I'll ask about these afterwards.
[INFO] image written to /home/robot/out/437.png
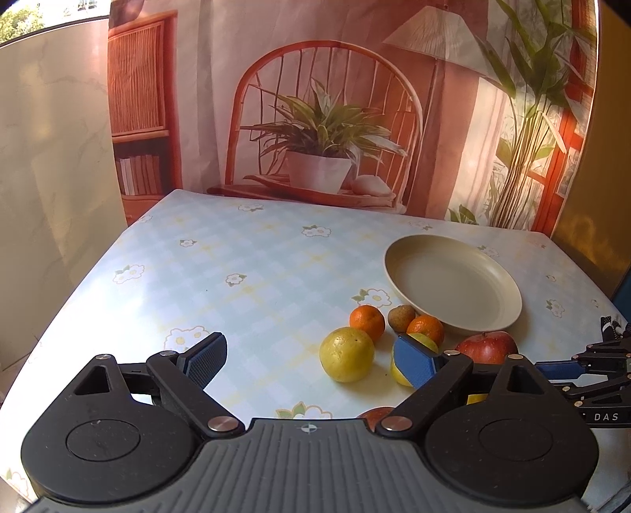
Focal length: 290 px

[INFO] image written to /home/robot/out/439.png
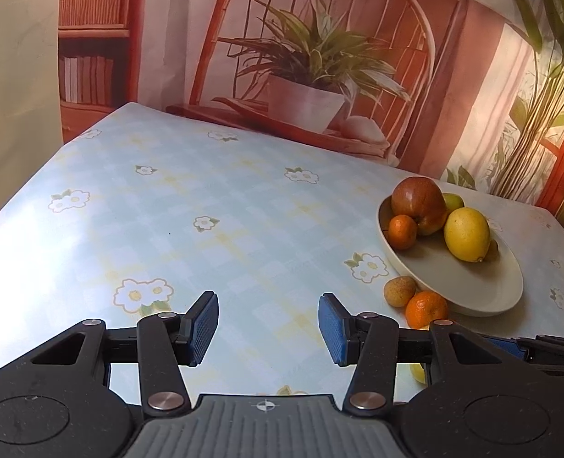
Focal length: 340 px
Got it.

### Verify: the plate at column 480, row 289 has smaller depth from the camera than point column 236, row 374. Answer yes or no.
no

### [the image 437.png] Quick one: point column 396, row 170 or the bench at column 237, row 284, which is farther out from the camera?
That's point column 396, row 170.

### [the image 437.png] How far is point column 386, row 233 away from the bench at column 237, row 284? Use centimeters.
Looks like 26.2 cm.

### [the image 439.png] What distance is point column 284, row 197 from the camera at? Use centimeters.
I'd estimate 38.9 cm.

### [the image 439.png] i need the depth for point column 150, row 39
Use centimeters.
It's roughly 52.0 cm from the lens.

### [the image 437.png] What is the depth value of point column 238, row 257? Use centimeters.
It's roughly 38.2 cm from the lens.

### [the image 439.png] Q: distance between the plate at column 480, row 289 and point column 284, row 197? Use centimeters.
Best guess: 24.7 cm.

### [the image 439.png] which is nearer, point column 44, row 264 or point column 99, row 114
Point column 44, row 264, I think.

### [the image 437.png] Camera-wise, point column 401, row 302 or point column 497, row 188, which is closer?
It looks like point column 401, row 302 is nearer.

